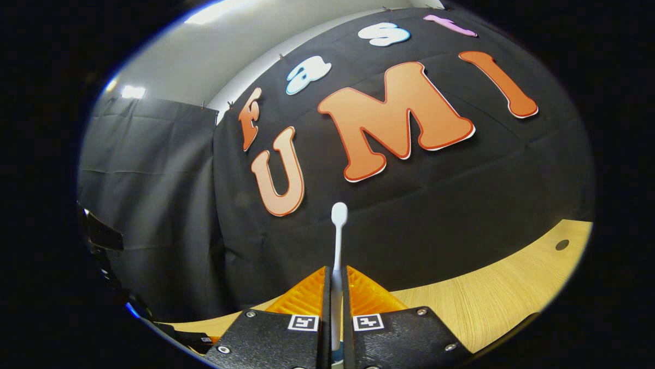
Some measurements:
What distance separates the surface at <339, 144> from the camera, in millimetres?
485 millimetres
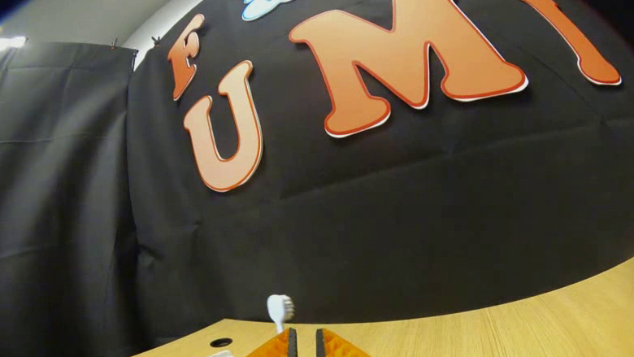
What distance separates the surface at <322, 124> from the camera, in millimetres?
469 millimetres
